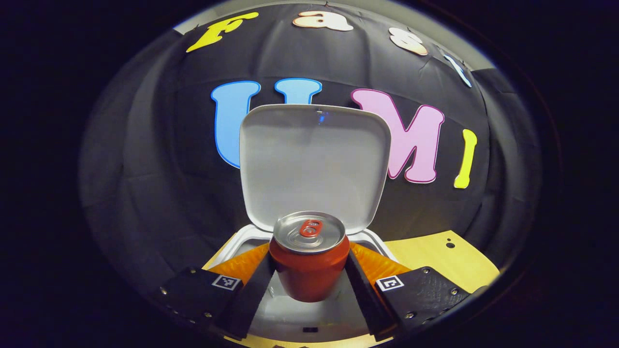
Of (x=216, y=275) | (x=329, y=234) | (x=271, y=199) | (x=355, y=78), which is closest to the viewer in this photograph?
(x=216, y=275)

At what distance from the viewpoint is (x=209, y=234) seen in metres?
0.56

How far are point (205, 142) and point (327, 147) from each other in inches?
17.12

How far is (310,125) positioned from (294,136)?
0.02 metres

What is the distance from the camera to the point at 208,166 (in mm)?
440

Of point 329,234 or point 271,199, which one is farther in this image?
point 271,199

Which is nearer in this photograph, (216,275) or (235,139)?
(216,275)

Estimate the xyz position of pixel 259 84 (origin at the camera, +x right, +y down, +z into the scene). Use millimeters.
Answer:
(-148, -319, 359)

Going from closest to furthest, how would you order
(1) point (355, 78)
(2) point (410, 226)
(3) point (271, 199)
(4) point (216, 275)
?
(4) point (216, 275)
(3) point (271, 199)
(1) point (355, 78)
(2) point (410, 226)

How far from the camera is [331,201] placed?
21.5cm

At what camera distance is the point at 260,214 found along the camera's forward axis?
207mm

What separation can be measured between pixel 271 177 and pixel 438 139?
0.57 meters

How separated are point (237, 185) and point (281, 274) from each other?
0.42 m

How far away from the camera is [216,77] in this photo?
13.25 inches

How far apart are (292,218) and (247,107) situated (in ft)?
1.33

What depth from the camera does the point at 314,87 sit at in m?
0.37

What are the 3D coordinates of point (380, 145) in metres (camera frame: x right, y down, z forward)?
(0.097, -0.053, 0.192)

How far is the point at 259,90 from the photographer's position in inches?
14.23

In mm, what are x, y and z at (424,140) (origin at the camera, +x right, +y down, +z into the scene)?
(387, -149, 400)

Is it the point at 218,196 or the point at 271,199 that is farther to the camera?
the point at 218,196

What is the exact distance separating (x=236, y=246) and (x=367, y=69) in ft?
1.95

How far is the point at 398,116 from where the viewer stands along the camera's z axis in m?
0.39

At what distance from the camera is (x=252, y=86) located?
0.35 meters
